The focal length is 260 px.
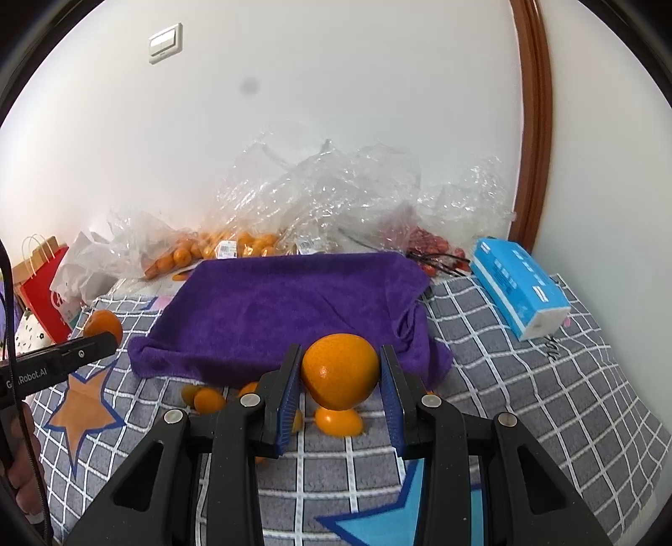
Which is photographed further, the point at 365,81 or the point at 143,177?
the point at 143,177

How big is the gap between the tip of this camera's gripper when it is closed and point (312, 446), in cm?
12.5

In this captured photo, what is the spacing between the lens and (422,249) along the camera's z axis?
1.351ft

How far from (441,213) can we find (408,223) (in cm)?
11.9

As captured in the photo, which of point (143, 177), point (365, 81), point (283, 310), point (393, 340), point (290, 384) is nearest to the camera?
point (290, 384)

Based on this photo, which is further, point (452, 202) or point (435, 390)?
point (452, 202)

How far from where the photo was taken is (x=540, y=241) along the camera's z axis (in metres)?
0.468

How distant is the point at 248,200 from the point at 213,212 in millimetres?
74

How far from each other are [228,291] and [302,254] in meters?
0.134

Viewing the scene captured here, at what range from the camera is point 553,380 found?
204 mm

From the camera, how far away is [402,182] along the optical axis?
0.316m

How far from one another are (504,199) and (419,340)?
33.3cm

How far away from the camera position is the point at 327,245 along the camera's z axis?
0.407m

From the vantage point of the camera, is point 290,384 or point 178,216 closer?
point 290,384

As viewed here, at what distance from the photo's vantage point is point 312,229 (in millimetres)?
404

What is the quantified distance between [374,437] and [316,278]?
0.830 feet

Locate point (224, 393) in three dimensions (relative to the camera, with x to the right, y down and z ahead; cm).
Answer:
(-12.3, 11.4, 23.7)

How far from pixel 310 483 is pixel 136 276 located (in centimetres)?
48.8

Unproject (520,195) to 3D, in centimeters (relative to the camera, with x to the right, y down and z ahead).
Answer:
(42.0, -21.1, 47.2)

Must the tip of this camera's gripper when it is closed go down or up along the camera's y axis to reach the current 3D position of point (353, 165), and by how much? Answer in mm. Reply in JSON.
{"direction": "up", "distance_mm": 181}

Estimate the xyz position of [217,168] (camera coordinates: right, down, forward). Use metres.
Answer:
(-0.257, -0.246, 0.455)

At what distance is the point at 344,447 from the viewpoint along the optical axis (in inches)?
7.60

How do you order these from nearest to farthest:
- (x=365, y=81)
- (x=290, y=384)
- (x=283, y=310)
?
(x=290, y=384)
(x=283, y=310)
(x=365, y=81)

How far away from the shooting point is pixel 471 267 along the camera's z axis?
36.9cm

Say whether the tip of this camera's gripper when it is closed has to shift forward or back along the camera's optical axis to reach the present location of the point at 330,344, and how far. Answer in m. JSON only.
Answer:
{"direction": "back", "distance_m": 0.025}

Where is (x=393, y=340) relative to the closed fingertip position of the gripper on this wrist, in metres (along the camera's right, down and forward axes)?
(0.059, 0.025, 0.157)

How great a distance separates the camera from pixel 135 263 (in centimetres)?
36.9
